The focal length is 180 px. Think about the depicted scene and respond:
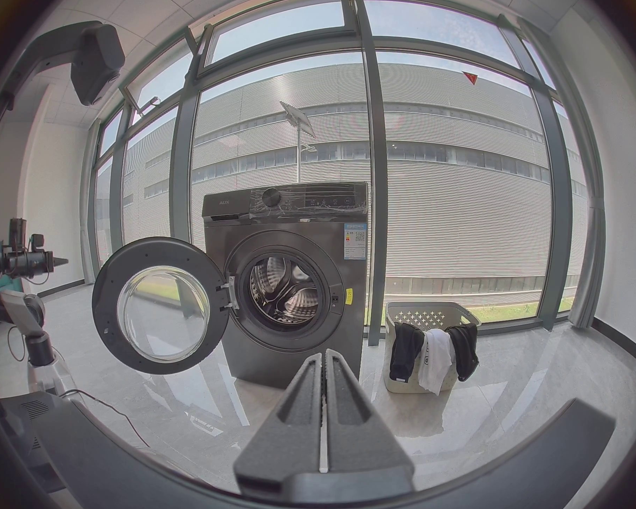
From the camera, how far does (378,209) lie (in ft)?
2.932

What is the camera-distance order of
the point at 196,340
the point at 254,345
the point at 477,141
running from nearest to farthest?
the point at 196,340 < the point at 254,345 < the point at 477,141

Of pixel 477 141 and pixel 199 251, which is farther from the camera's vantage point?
pixel 477 141

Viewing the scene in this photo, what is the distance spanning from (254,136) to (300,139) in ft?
1.163

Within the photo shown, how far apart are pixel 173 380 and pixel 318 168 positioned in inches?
56.43

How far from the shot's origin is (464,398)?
52.0 centimetres

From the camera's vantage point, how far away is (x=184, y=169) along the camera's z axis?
123.4cm

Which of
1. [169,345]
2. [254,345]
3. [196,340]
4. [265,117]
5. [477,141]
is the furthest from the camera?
[265,117]

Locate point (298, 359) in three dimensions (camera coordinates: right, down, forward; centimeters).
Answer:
(-7.8, 40.6, 64.6)

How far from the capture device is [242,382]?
2.377 ft

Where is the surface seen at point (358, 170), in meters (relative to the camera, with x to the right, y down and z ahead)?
(0.238, -0.504, 1.018)

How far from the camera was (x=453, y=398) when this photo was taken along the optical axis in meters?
0.539

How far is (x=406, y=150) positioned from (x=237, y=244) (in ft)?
3.355

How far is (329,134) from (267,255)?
0.893m

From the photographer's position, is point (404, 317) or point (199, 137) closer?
point (404, 317)

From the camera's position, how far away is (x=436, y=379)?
0.502 metres

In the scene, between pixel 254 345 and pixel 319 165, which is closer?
pixel 254 345

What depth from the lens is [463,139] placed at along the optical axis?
81.5 centimetres

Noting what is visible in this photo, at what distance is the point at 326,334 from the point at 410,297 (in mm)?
698

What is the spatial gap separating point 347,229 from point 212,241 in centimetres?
49.2

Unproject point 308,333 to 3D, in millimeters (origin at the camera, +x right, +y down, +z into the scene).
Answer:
(-36, 286, 627)

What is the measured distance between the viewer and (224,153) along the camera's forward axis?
1194 millimetres

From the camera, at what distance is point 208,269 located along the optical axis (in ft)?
1.843
